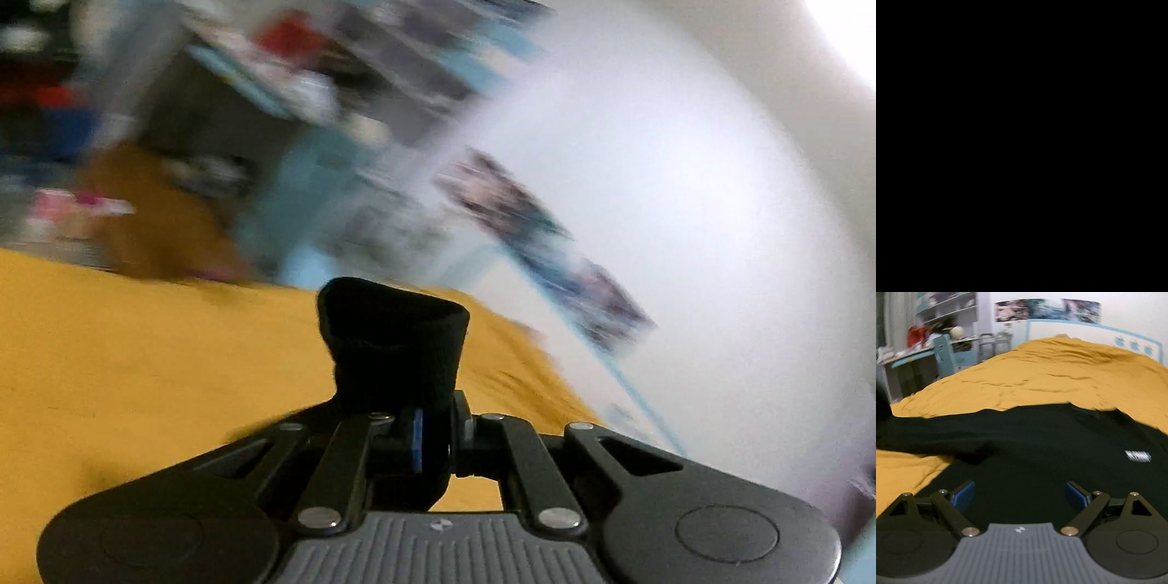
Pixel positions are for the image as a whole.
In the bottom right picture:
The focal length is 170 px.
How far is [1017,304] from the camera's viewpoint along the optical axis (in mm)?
1666

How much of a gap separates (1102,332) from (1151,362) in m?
0.625

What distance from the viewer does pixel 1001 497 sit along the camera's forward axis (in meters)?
0.225

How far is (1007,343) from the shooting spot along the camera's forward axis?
72.24 inches

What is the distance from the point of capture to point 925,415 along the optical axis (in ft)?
1.626

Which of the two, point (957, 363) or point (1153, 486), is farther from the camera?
point (957, 363)

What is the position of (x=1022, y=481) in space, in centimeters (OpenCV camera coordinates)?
(0.1, 6.5, 24.8)

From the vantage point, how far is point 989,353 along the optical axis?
189.8 cm

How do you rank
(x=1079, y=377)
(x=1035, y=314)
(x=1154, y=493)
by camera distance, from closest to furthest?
(x=1154, y=493), (x=1079, y=377), (x=1035, y=314)

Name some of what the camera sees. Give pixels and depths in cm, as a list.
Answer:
- mustard bed cover [1056,370]: 104.7 cm

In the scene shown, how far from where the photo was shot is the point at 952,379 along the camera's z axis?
2.623ft

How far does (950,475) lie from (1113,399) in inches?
26.71

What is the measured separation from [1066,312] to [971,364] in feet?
4.244

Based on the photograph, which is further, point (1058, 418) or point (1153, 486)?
point (1058, 418)

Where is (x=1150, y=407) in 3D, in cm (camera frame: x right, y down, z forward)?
(57.9, -14.5, 59.5)

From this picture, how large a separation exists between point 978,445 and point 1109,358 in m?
1.496

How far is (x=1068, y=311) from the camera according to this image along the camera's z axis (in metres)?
1.486

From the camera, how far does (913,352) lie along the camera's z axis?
164.3 cm
